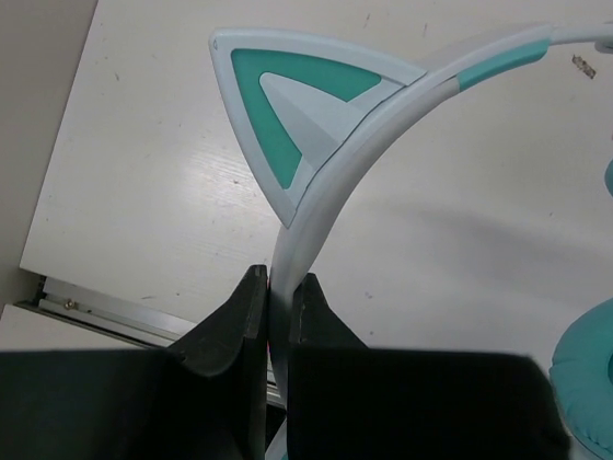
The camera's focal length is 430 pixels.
| less depth (the pale headband located at [330, 165] vs pixel [70, 177]) | The pale headband located at [330, 165] |
| camera depth of pixel [269, 104] | 10.7 cm |
| pixel [585, 75] vs the cat ear located at [291, 100] closest | The cat ear located at [291, 100] |
